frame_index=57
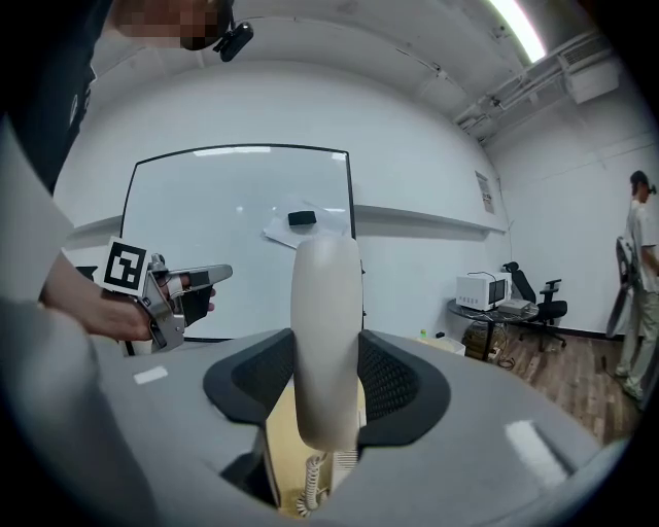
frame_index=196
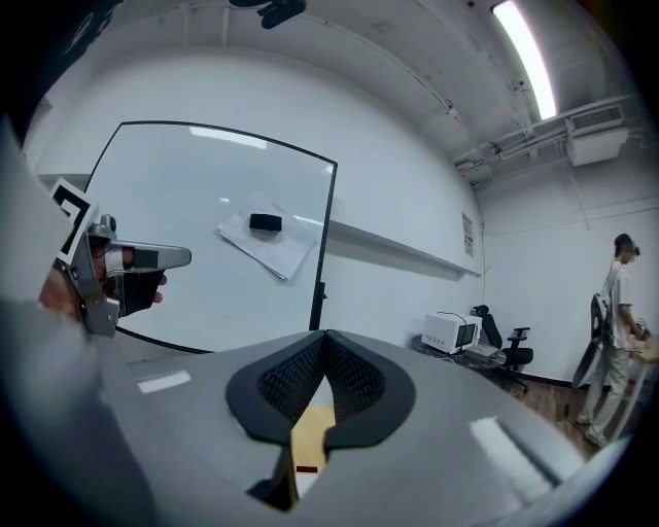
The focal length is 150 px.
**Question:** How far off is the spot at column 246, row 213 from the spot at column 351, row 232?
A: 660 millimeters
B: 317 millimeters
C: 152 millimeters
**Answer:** A

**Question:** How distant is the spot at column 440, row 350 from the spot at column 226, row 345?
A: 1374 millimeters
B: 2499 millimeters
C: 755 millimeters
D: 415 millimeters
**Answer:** A

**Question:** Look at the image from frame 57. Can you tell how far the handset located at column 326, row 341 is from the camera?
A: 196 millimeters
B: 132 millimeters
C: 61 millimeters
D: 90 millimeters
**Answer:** D

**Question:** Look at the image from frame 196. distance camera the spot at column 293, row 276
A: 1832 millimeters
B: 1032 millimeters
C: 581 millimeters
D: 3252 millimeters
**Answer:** C

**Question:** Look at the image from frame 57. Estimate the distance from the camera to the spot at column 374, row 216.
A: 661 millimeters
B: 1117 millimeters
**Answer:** B

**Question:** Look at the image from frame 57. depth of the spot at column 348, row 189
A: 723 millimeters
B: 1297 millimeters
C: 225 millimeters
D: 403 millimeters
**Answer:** A

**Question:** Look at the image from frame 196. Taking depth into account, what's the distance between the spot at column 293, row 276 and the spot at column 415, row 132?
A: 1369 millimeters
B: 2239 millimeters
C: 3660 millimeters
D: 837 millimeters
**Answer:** B

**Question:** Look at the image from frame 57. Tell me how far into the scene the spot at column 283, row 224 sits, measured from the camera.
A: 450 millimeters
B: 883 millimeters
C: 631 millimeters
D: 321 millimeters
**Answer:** C

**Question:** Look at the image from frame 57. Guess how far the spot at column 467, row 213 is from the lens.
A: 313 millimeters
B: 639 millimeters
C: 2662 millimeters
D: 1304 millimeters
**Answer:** D

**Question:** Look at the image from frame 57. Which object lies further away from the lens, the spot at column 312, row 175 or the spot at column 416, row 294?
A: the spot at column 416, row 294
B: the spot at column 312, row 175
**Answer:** A

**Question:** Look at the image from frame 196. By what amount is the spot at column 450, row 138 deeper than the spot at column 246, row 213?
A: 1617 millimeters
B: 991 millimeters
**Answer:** B

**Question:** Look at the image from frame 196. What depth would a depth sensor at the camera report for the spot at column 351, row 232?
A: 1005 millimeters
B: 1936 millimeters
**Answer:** A

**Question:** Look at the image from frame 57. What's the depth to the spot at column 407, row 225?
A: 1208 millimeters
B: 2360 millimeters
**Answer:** A

